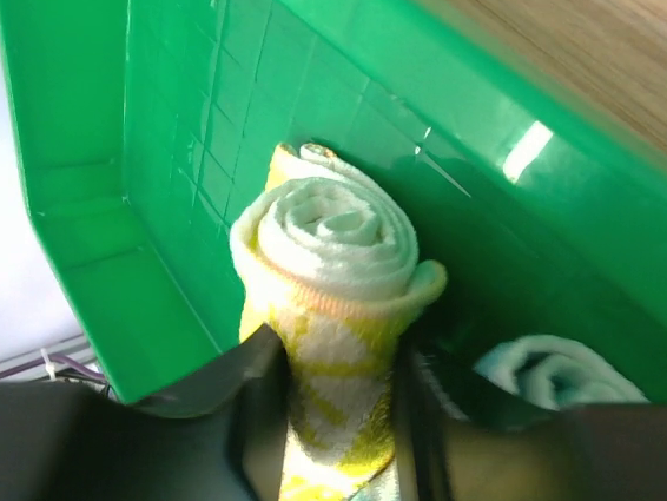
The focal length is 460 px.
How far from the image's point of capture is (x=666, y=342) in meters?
0.09

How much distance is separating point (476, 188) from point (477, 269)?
0.02m

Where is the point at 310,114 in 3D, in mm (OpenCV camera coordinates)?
(-7, -44, 151)

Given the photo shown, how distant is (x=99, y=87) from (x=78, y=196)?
70 millimetres

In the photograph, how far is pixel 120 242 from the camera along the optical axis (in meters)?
0.29

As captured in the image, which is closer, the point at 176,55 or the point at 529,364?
the point at 529,364

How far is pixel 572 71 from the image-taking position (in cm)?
9.3

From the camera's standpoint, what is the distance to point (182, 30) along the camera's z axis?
194 millimetres

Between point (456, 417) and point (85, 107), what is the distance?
245 mm

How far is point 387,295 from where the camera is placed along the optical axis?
104mm

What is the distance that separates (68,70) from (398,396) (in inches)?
8.32

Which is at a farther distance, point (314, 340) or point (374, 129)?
point (374, 129)

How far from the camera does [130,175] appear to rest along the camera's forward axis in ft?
0.93

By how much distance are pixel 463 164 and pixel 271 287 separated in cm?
5.6

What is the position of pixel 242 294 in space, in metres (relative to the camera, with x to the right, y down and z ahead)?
(-0.043, 0.021, 0.221)

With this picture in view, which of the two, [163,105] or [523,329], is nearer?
[523,329]

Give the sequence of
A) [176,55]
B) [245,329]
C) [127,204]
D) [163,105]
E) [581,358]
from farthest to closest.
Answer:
[127,204] → [163,105] → [176,55] → [245,329] → [581,358]

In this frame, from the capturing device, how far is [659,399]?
0.09 m

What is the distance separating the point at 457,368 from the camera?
0.09 m

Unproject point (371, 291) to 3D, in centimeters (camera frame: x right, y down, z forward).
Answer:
(0.9, 0.9, 10.2)

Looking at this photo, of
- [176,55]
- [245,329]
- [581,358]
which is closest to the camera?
[581,358]

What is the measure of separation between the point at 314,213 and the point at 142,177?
192 mm

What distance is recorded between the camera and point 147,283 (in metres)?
0.28
